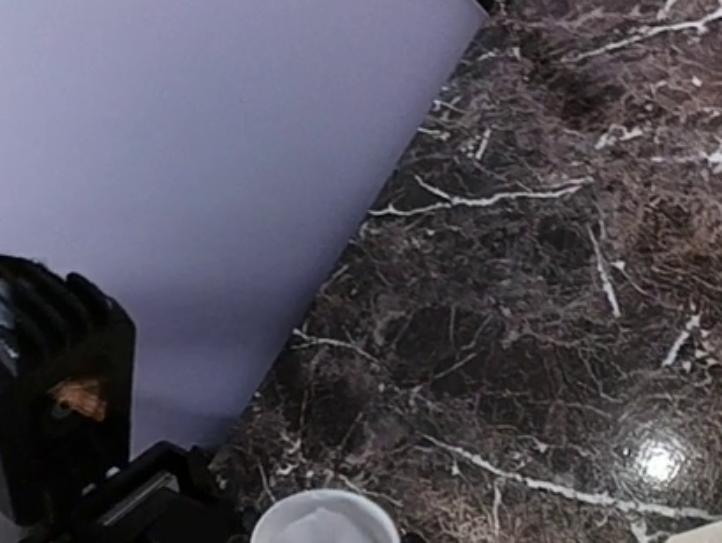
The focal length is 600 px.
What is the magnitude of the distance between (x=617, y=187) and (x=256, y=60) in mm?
411

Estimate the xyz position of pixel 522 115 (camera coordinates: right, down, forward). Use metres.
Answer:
(0.162, -0.154, 0.576)

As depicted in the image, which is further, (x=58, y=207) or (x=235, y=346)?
(x=235, y=346)

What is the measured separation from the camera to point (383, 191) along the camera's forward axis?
2.295 feet

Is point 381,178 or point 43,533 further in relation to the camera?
point 381,178

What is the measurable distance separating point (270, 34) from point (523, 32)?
29.4cm

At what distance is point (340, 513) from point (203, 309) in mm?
609

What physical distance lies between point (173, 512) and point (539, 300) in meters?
0.354

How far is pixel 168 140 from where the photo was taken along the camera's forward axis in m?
0.609

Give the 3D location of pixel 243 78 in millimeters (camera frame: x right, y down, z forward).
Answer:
(-128, -213, 637)

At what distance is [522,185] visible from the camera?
526 mm

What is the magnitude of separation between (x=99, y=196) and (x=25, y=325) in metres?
0.541

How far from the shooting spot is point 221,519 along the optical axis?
150 millimetres

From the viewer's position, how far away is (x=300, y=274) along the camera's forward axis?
28.11 inches

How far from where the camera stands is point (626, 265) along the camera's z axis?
0.403 m

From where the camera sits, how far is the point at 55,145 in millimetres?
549

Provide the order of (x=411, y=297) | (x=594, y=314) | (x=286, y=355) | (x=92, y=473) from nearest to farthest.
(x=92, y=473) → (x=594, y=314) → (x=411, y=297) → (x=286, y=355)

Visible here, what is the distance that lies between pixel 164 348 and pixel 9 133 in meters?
0.288

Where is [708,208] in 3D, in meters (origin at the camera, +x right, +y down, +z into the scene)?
(0.241, -0.041, 0.370)

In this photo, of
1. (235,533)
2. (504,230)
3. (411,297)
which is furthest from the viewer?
(411,297)

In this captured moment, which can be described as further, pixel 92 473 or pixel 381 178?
pixel 381 178

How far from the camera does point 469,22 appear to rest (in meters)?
0.779

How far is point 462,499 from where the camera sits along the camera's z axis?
0.401 meters
